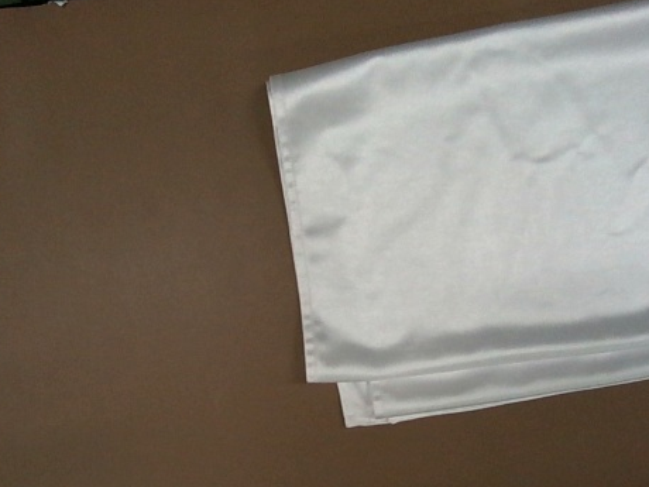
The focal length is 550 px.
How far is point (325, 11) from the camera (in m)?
0.54
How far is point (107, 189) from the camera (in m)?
0.56
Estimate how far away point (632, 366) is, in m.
0.54
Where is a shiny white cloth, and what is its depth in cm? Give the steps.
Position in the image: (529, 202)
Edges: (511, 26), (574, 389)
Apparent size = √((574 − 511)² + (389 − 26)²) = 368 px
Actual size ≈ 35.6 cm
Distance = focal length × actual size ÷ apparent size = 550 × 35.6 ÷ 368 = 53.2 cm
